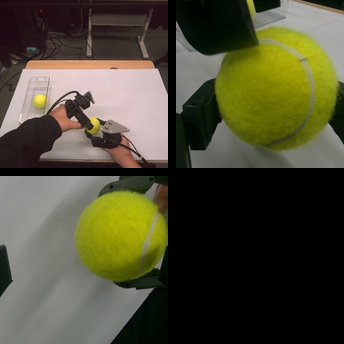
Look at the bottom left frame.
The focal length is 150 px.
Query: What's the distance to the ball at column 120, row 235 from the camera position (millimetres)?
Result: 94 mm.
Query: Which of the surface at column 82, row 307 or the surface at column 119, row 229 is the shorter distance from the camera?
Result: The surface at column 119, row 229.
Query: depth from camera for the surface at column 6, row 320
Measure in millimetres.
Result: 182 mm.
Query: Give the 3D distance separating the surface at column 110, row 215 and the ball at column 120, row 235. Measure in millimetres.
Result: 14 mm.
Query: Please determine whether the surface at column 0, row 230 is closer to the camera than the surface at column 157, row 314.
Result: Yes.
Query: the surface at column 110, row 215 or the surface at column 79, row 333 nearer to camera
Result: The surface at column 110, row 215.
